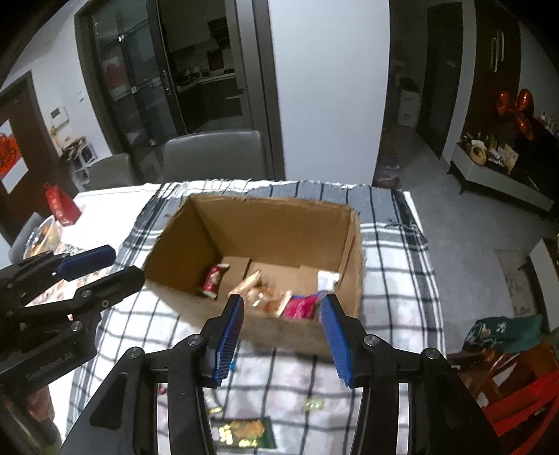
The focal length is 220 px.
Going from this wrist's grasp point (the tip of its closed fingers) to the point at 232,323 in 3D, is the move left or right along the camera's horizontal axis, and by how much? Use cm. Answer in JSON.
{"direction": "left", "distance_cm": 2.5}

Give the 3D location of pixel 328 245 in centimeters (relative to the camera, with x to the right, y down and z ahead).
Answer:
(6.5, 0.6, 30.2)

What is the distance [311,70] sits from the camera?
2.770 ft

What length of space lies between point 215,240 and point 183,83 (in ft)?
11.755

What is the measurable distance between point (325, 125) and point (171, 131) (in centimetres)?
113.7

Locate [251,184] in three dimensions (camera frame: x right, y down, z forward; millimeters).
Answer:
(-82, -144, 538)

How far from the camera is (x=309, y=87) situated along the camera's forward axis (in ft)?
3.036

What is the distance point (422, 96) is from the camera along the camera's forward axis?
2.058 meters

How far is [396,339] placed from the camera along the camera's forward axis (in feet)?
0.892

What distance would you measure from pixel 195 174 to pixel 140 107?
1291 millimetres

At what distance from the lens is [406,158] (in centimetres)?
192.3

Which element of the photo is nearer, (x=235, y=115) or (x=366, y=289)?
(x=366, y=289)

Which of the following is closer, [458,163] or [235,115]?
[458,163]

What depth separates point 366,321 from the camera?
0.298 meters

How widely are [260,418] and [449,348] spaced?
1.130m

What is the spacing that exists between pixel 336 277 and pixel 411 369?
26.6cm

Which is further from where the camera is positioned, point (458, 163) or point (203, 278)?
point (458, 163)

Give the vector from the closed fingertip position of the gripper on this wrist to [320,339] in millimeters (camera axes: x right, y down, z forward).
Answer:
(36, 59, 63)

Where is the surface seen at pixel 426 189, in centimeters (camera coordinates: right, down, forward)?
(128.8, -46.6, 159.0)

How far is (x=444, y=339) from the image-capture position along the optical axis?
0.250 meters

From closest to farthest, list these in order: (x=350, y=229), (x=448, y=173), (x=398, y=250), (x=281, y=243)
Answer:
(x=350, y=229), (x=281, y=243), (x=398, y=250), (x=448, y=173)

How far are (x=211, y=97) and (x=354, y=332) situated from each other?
3.544 meters

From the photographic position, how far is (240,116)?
281.0cm

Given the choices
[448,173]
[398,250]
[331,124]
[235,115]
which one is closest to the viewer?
[398,250]

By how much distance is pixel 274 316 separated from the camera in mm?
165

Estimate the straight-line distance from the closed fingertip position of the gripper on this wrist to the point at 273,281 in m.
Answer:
0.225

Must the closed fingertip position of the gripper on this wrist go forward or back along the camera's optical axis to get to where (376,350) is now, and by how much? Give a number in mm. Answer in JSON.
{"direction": "back", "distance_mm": 60}
